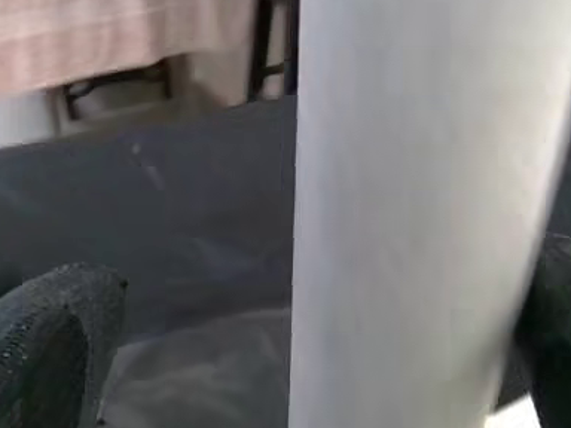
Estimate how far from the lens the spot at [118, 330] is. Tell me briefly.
88 millimetres or so.
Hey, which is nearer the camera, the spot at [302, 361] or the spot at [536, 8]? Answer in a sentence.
Pretty sure it's the spot at [536, 8].
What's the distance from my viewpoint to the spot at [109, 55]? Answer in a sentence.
That's 1152 millimetres.
